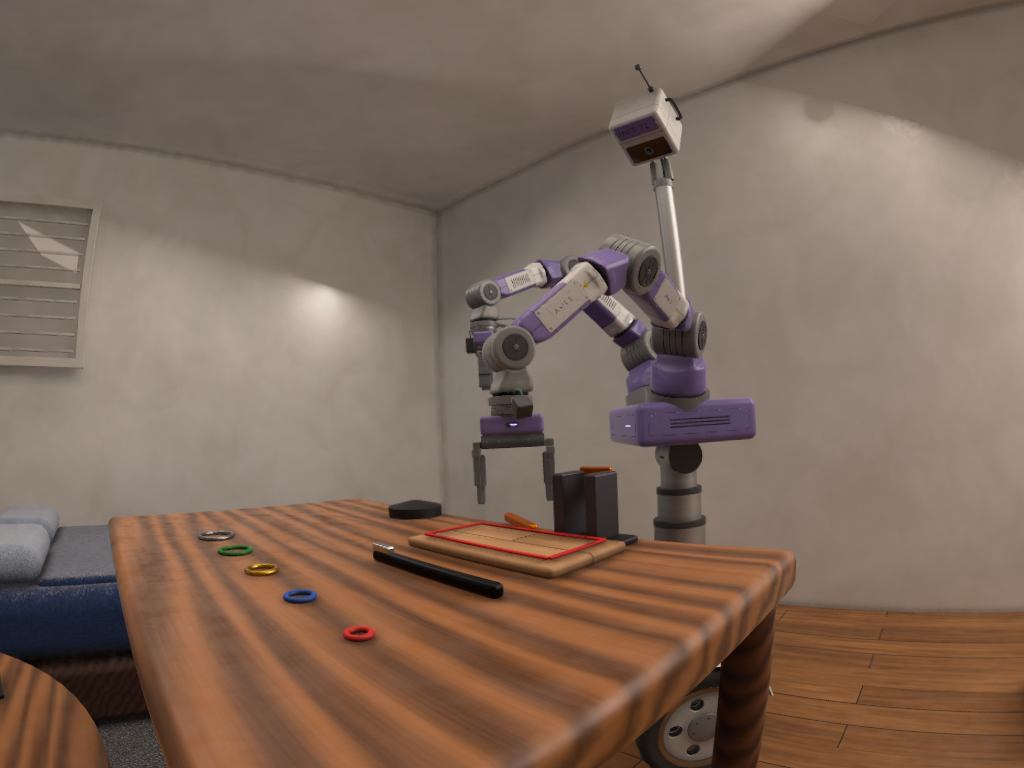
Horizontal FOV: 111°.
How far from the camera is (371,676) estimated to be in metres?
0.29

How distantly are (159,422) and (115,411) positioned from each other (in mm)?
279

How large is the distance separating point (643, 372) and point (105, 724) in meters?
2.00

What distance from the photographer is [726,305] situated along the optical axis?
2.44 metres

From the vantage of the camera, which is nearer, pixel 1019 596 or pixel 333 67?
pixel 1019 596

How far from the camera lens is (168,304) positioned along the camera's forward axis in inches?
104.24

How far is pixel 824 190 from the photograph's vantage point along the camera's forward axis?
2051 millimetres

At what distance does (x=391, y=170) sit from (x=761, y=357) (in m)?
2.63

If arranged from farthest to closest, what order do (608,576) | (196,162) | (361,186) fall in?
1. (361,186)
2. (196,162)
3. (608,576)

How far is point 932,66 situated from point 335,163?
11.473ft

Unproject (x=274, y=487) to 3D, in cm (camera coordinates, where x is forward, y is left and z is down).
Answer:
(304.5, 149.0, 64.9)

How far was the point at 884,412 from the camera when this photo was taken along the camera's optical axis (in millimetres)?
1875

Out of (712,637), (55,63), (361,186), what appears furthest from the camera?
(361,186)

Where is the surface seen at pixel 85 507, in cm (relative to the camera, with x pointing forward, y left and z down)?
(219.0, 234.7, 67.9)

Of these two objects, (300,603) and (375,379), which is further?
(375,379)

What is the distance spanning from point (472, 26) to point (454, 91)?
0.53 m

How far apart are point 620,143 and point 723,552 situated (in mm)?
1197

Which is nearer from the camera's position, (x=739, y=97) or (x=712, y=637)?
(x=712, y=637)

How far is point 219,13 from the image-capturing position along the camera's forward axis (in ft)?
5.32

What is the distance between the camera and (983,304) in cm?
154.5

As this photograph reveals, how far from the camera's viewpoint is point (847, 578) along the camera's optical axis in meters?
1.94

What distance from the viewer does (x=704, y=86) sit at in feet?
8.00

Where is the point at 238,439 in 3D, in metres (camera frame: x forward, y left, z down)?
(2.911, 1.664, 0.338)
